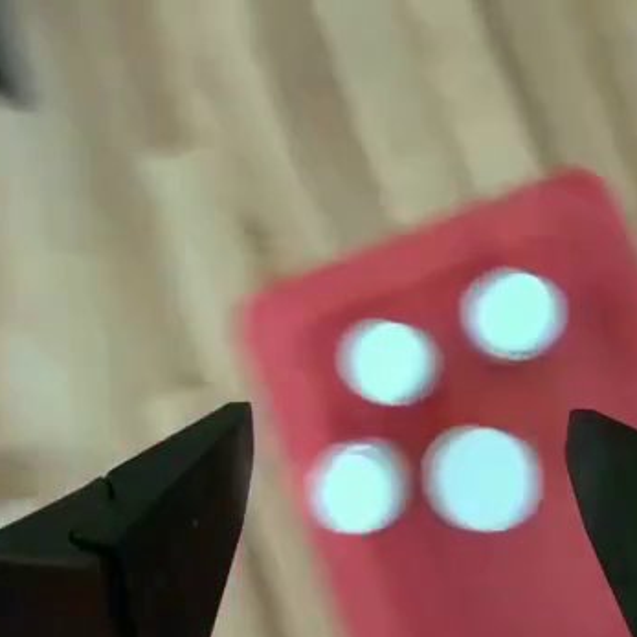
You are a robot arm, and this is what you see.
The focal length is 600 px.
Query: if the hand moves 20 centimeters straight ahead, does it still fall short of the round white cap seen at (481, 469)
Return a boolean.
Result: False
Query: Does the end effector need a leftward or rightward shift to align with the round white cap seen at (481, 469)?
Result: right
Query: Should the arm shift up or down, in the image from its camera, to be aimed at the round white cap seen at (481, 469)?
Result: down
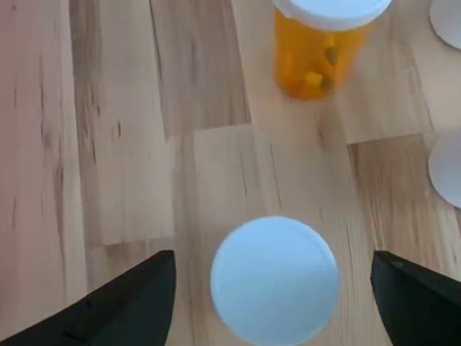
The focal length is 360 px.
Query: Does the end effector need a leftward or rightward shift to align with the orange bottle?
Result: right
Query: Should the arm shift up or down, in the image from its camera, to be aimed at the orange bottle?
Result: up
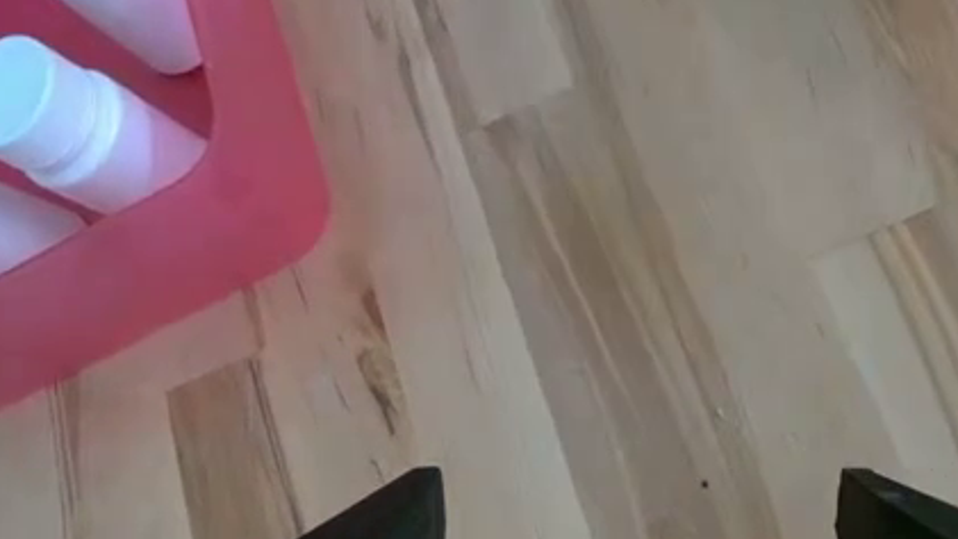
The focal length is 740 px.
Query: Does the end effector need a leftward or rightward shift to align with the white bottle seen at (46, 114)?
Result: left
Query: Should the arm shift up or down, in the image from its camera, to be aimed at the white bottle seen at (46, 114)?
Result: up
